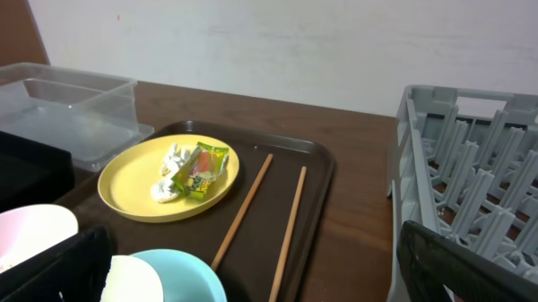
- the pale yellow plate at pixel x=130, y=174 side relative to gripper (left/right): left
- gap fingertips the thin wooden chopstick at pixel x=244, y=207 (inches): 10.1
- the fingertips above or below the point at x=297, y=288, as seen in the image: above
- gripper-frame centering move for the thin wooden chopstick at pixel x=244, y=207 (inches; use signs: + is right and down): [-0.2, 5.7]
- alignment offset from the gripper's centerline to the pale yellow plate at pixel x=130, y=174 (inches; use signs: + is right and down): [-6.7, 5.6]
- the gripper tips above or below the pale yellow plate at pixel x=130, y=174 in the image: below
